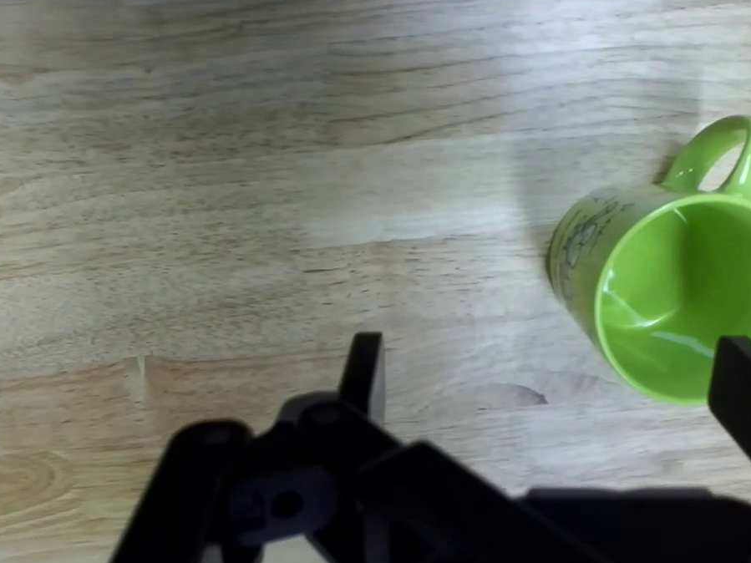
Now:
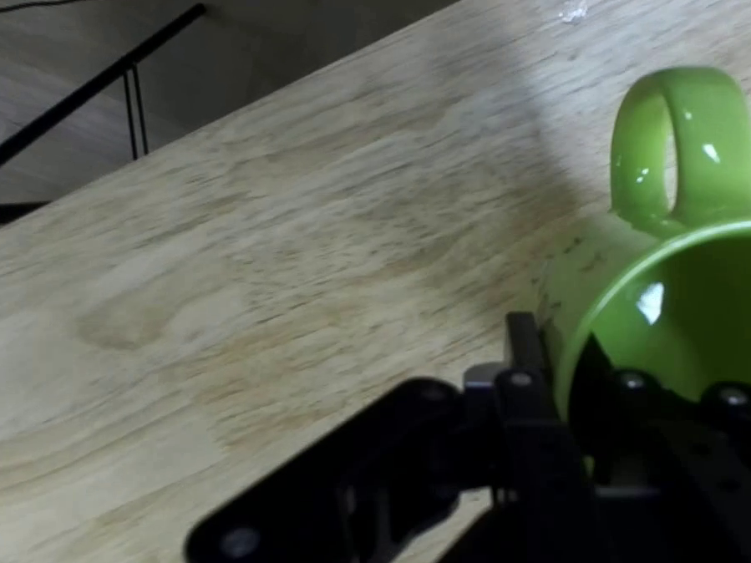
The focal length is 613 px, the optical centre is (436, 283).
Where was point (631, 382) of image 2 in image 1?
on the gripper
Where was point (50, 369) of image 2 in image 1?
out of view
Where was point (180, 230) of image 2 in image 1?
out of view
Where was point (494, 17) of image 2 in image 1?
[89, 14]
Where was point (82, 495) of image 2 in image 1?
out of view
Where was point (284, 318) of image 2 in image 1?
out of view
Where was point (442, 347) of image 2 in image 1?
out of view
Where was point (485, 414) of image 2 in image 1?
on the gripper
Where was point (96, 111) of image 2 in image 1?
out of view
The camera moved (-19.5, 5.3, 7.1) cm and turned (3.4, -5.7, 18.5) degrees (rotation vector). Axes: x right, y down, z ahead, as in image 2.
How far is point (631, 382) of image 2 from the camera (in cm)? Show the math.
Match in image 1: it moves with the camera, so can't triangulate
Estimated depth ≈ 12.7 cm
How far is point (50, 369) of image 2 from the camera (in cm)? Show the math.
Match in image 1: out of view, so can't triangulate
Estimated depth ≈ 28.5 cm
